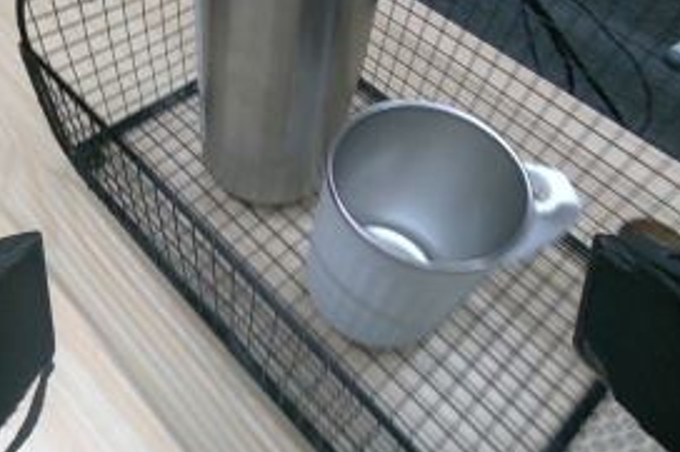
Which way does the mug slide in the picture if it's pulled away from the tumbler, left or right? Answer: right
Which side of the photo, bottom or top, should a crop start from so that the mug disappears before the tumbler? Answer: bottom
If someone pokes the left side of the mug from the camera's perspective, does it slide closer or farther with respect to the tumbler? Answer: farther
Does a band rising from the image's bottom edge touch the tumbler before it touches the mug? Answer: no
